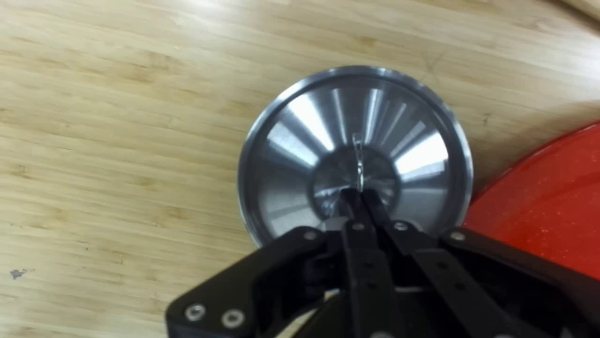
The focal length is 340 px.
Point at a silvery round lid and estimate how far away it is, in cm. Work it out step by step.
Position in the image: (359, 129)
Edge pixels: (240, 160), (468, 146)
Apparent span = sqrt((468 - 240)^2 + (160 - 146)^2) = 228 px
True span: about 11.9 cm
Depth = focal length * true span / apparent span = 340 * 11.9 / 228 = 17.7 cm
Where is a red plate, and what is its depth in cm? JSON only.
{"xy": [534, 210], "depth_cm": 19.7}
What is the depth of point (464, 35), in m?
0.181
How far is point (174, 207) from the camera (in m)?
0.212
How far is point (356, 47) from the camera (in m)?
0.182
